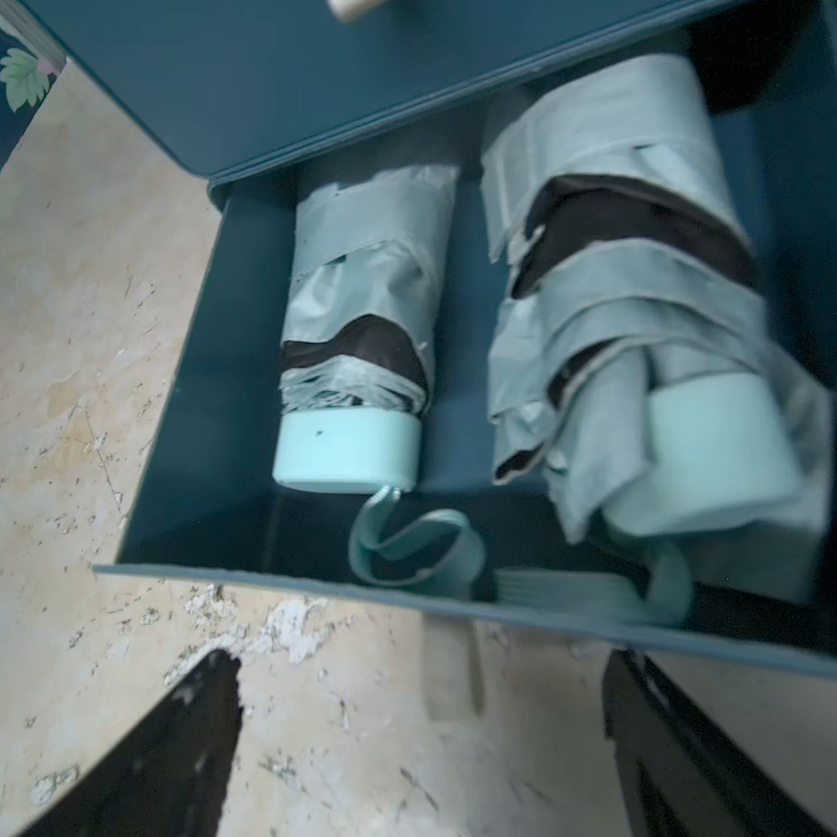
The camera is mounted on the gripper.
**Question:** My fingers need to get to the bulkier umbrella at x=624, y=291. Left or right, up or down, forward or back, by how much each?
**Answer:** It's 1.7 inches right, 2.5 inches up and 1.4 inches forward.

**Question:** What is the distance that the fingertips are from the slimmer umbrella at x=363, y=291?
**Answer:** I estimate 4.3 inches.

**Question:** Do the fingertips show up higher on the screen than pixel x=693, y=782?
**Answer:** Yes.

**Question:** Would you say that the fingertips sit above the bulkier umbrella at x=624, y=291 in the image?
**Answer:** No.

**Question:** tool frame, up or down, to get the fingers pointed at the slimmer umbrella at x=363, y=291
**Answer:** In the gripper frame, the vertical direction toward the slimmer umbrella at x=363, y=291 is up.

